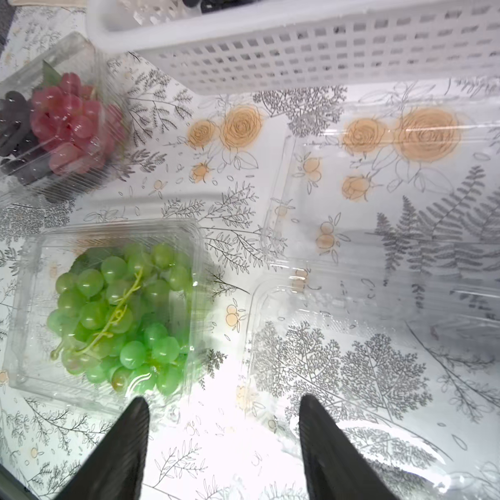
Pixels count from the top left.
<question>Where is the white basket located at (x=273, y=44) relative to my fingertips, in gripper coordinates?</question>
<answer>right 0.033 m, then up 0.119 m, then forward 0.157 m</answer>
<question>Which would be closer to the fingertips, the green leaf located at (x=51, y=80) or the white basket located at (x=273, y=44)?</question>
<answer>the white basket</answer>
